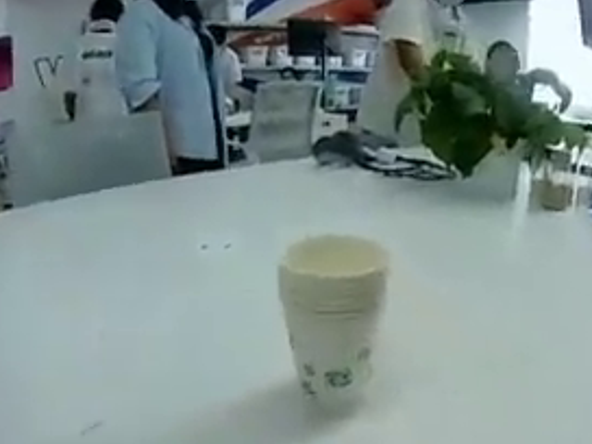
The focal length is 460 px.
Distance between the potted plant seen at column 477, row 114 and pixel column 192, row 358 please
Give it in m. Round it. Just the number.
0.67
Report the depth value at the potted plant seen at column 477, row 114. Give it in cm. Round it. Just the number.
80
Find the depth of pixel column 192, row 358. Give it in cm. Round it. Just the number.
39
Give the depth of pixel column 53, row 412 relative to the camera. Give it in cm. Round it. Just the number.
31
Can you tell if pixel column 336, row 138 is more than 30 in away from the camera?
yes
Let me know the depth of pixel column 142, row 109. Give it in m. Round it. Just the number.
1.40
